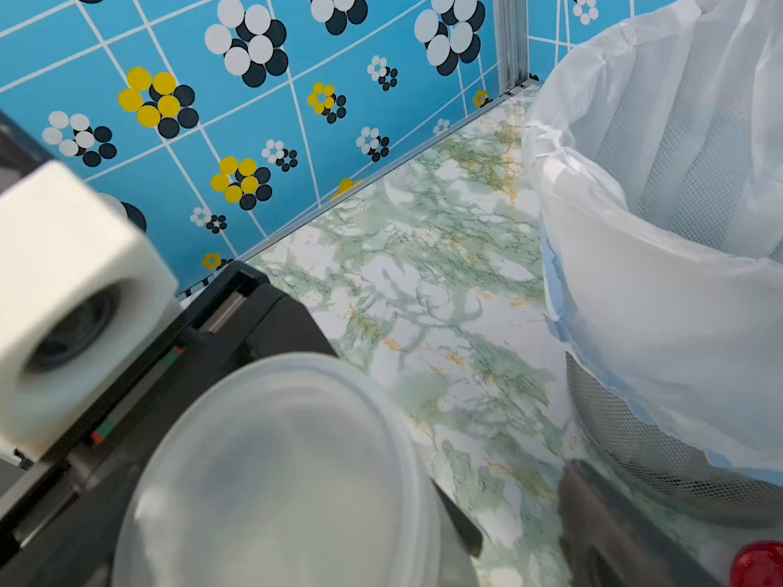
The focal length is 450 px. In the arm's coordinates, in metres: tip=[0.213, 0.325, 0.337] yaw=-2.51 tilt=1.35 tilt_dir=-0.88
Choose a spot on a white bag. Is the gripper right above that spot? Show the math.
White bag: pixel (744, 138)
Spot straight below the gripper: (342, 486)
Error right in the image ≈ 0.260 m
Error up in the image ≈ 0.249 m
Image right, in the arm's axes = (cos(yaw), sin(yaw)) = (cos(-2.51), sin(-2.51)) = (-0.807, -0.590)
Image up, in the arm's axes = (-sin(yaw), cos(yaw)) = (0.590, -0.807)
Move = error right × image right + error up × image up = 0.260 × (-0.807, -0.590) + 0.249 × (0.590, -0.807) = (-0.063, -0.354) m
Goal = tip + move = (0.213, 0.325) + (-0.063, -0.354) = (0.150, -0.029) m
Distance to move = √((-0.063)² + (-0.354)²) = 0.360 m
Lined up (within 0.02 m)? 0.360 ≥ 0.02, so no
